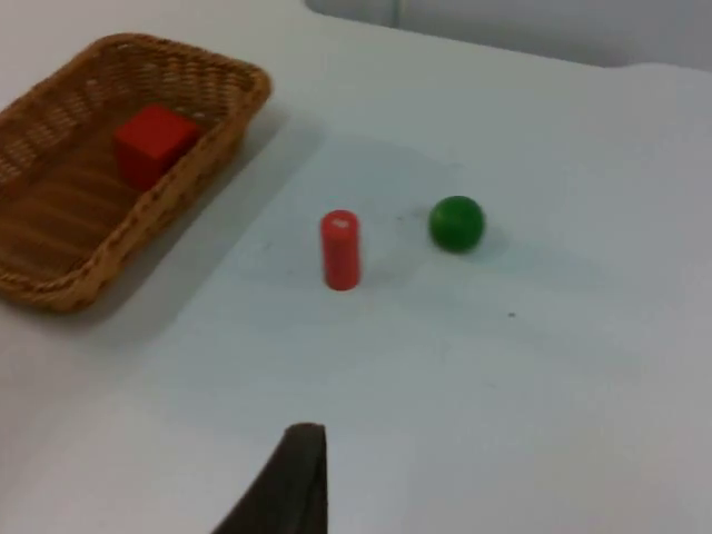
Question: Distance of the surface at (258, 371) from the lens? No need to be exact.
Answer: Approx. 48 cm

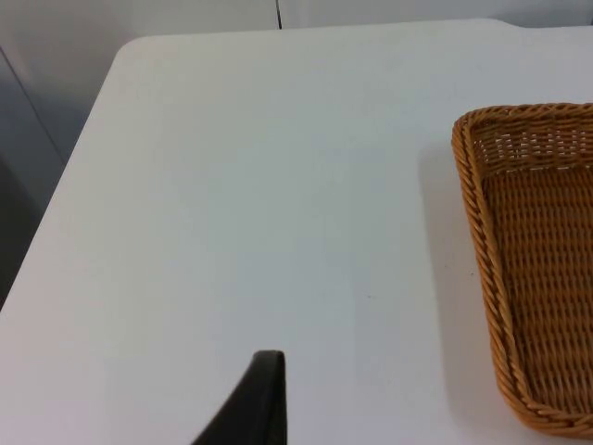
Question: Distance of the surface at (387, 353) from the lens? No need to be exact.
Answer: Approx. 43 cm

